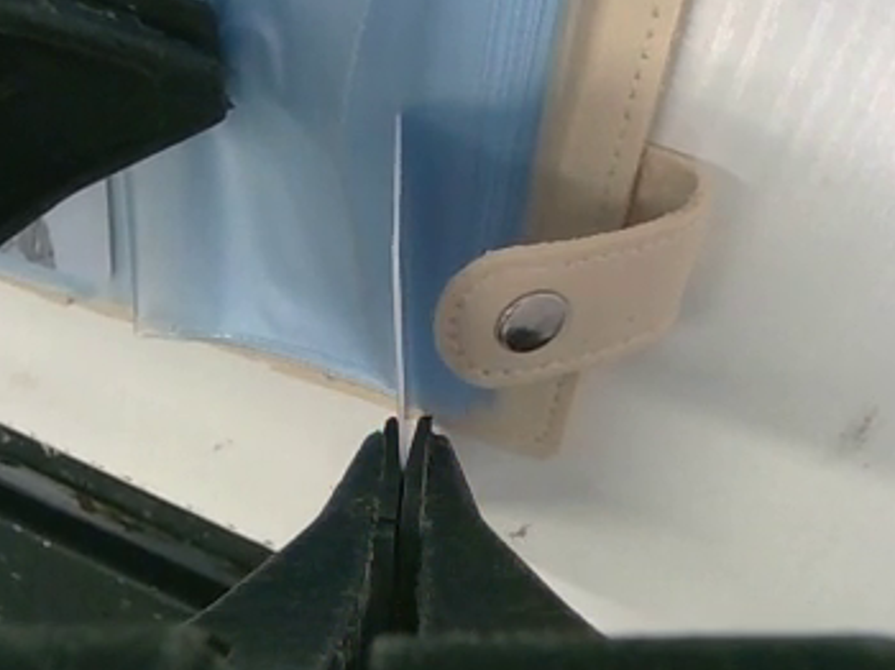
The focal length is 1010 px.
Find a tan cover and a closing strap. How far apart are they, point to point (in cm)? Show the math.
Tan cover: pixel (617, 277), depth: about 13.7 cm
Closing strap: pixel (551, 310), depth: about 13.6 cm
Offset across the image: about 1.0 cm
Depth offset = 13.7 - 13.6 = 0.1 cm
Total distance = sqrt(offset across the image^2 + depth offset^2) = sqrt(1.0^2 + 0.1^2) = 1.0 cm
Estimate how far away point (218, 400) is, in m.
0.206
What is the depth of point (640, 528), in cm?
18.6
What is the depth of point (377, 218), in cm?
16.5
